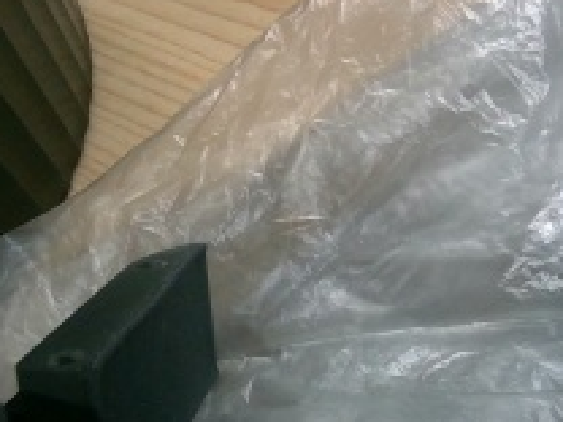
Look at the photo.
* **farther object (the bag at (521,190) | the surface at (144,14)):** surface at (144,14)
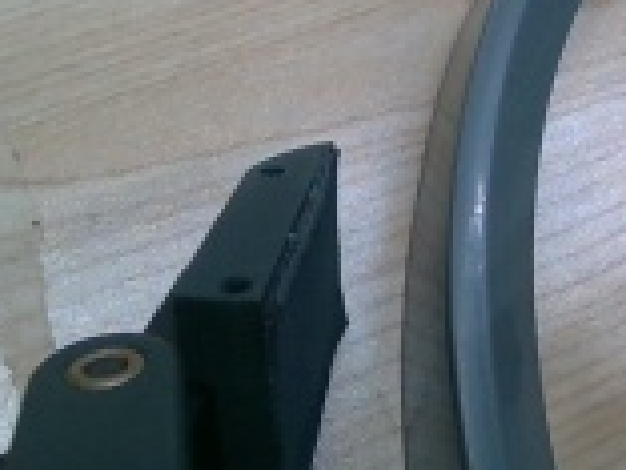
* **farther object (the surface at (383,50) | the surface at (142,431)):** surface at (383,50)
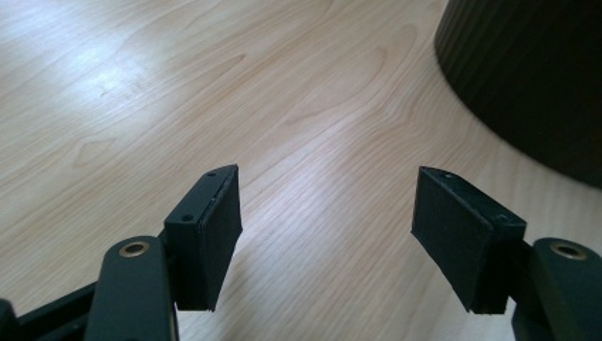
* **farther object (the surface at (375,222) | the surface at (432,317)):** surface at (375,222)
